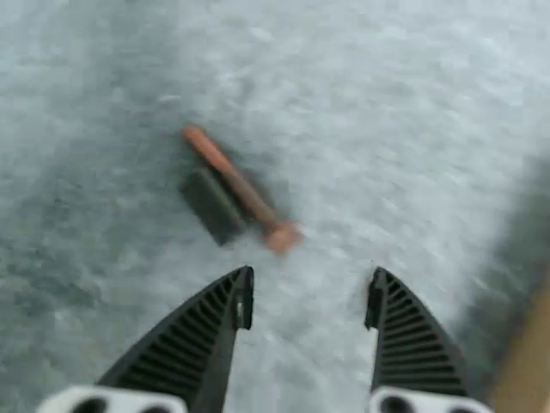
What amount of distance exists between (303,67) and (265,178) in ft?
0.204

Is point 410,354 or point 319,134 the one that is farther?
point 319,134

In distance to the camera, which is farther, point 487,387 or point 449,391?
point 487,387

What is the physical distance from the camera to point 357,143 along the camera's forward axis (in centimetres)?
19.5

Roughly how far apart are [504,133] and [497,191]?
31 millimetres

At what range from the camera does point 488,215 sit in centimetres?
19.2

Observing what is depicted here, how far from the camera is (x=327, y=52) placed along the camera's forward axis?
20.3 cm

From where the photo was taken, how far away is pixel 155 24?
0.660 ft

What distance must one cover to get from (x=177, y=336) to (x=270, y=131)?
0.406 ft

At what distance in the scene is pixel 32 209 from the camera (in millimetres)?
183

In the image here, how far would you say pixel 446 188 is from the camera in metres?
0.194

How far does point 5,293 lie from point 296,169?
0.146 meters

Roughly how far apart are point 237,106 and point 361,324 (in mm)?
122

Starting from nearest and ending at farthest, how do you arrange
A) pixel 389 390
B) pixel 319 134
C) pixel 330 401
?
pixel 389 390 < pixel 330 401 < pixel 319 134

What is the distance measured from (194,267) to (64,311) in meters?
0.061

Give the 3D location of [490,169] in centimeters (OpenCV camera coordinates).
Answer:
(10.4, -1.9, 19.6)

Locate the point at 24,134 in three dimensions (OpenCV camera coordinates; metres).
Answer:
(-0.126, -0.035, 0.188)

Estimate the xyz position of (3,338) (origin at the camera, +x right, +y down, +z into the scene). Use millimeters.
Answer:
(-126, 59, 173)

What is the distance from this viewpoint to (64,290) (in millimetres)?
177

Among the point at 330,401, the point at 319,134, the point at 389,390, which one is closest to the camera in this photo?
the point at 389,390

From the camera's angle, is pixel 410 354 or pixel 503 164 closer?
pixel 410 354

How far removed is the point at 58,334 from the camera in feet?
0.572

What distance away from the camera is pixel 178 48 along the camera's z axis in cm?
19.9
